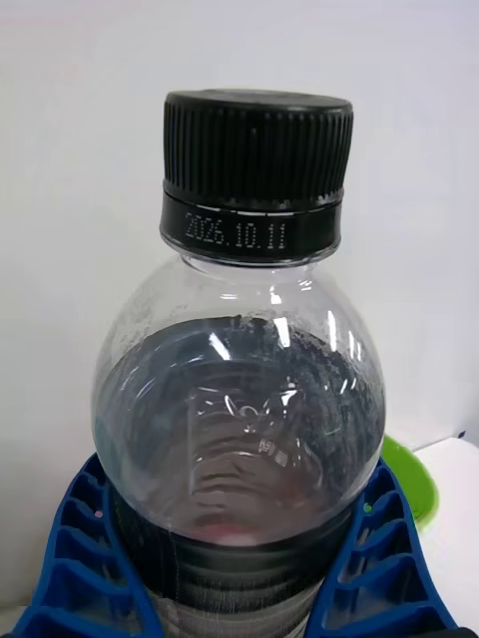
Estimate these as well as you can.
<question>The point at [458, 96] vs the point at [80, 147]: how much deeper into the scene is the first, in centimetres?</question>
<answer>Estimated 18.1 cm.</answer>
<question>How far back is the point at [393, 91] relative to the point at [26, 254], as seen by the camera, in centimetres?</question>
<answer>About 12.0 cm.</answer>
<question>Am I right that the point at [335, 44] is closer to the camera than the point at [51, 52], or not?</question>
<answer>no</answer>
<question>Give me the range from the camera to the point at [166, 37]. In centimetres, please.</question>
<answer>Its depth is about 27.0 cm.</answer>
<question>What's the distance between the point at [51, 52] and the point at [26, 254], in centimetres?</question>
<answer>Roughly 13.0 cm.</answer>
